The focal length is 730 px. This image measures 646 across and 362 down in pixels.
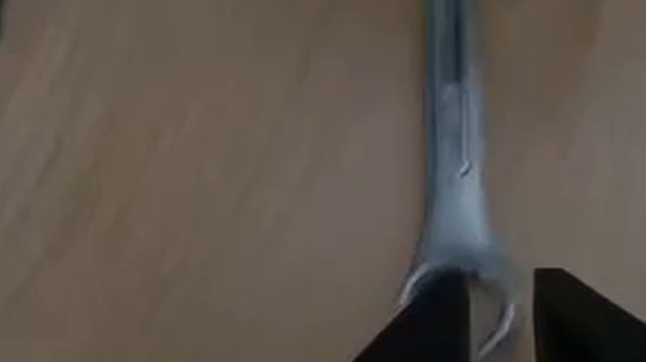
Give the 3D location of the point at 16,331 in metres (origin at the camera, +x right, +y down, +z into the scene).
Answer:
(-0.064, 0.032, 0.164)

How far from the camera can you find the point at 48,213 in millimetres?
171

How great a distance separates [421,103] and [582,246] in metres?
0.045

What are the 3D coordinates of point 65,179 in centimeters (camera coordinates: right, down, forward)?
(-5.7, 0.0, 17.2)

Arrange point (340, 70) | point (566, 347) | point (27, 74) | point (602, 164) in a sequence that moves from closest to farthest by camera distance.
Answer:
point (566, 347) → point (602, 164) → point (340, 70) → point (27, 74)

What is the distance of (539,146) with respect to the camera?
142mm

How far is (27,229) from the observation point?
17.1 cm

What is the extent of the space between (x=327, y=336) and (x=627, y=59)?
8.3 centimetres

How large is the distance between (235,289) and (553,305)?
0.079 meters

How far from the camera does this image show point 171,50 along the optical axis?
0.575 ft

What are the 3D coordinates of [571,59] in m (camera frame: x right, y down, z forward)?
(0.052, -0.026, 0.145)

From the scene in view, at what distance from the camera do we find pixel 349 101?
157 mm

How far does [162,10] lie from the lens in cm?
18.0

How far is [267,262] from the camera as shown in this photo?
5.97 inches

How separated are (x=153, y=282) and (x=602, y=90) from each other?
0.333ft

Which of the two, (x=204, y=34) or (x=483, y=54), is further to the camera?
(x=204, y=34)

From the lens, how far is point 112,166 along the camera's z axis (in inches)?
6.68

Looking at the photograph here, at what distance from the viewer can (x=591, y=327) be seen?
0.079 metres

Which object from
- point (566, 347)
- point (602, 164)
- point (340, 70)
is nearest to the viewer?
point (566, 347)

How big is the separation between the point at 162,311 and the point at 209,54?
0.059 meters

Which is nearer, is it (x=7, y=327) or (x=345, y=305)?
(x=345, y=305)

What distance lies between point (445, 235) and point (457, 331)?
6.1 cm

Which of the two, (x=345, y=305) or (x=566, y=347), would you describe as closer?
(x=566, y=347)
